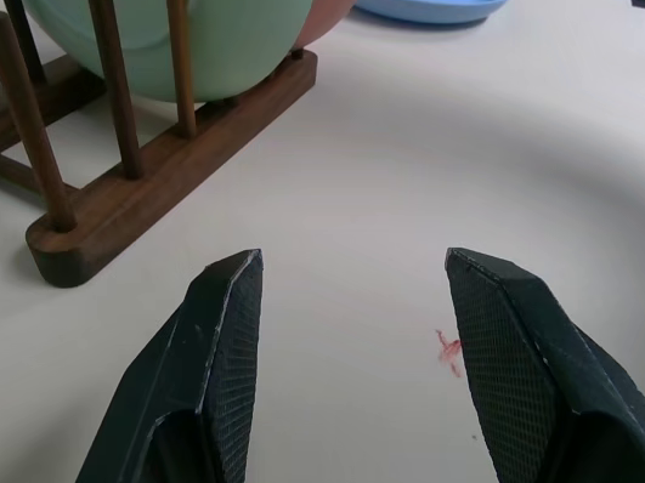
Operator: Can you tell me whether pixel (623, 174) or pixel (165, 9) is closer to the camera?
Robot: pixel (165, 9)
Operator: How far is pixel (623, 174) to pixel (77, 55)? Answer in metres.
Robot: 0.317 metres
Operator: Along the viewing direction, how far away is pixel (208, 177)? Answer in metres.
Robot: 0.240 metres
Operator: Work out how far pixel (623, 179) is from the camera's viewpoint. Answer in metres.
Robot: 0.285 metres
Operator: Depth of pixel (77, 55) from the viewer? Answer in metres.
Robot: 0.240 metres
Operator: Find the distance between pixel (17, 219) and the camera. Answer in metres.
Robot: 0.204 metres
